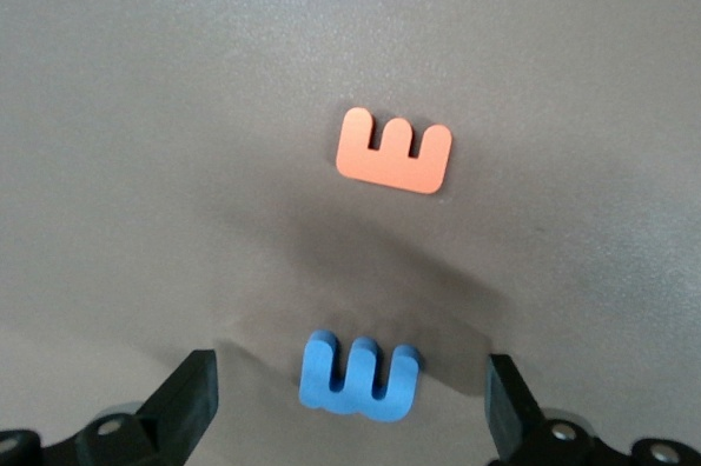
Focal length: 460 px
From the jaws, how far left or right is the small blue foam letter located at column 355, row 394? 0.2 cm to the right.
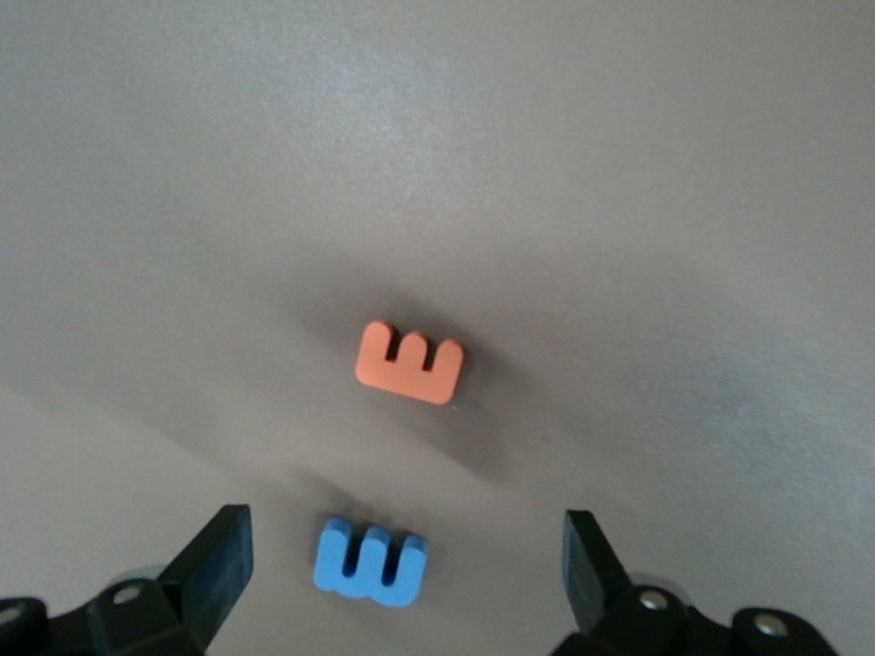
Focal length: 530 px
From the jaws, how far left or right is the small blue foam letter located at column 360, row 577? 1.8 cm to the left.
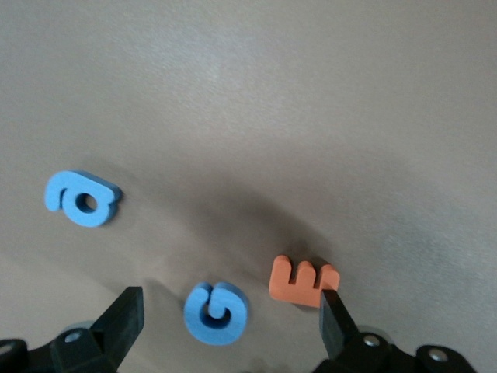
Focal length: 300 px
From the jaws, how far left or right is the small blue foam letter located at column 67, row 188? 7.9 cm to the left.
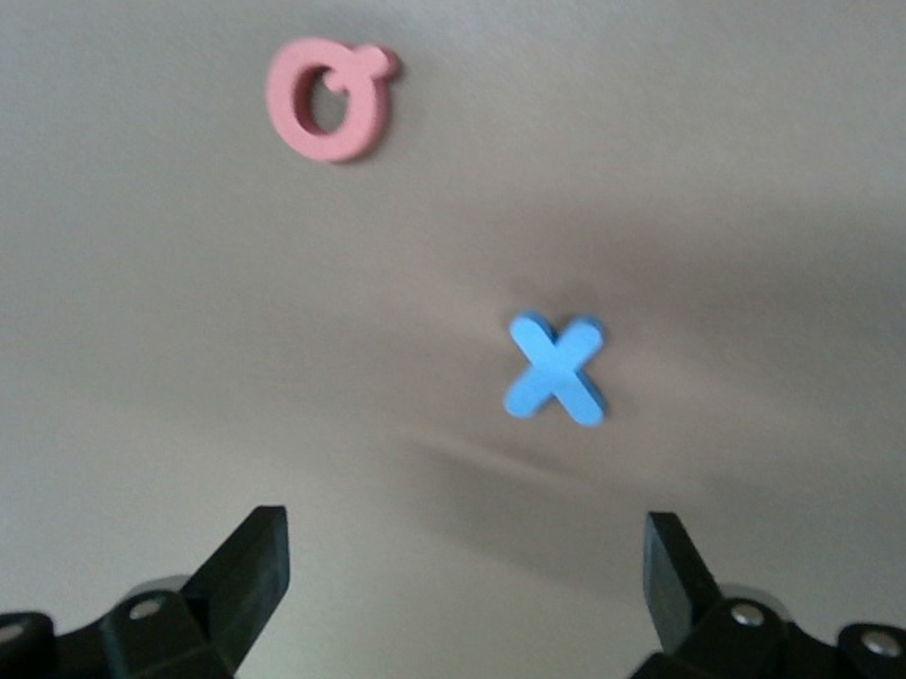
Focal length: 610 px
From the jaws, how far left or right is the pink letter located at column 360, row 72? 2.8 cm to the left.
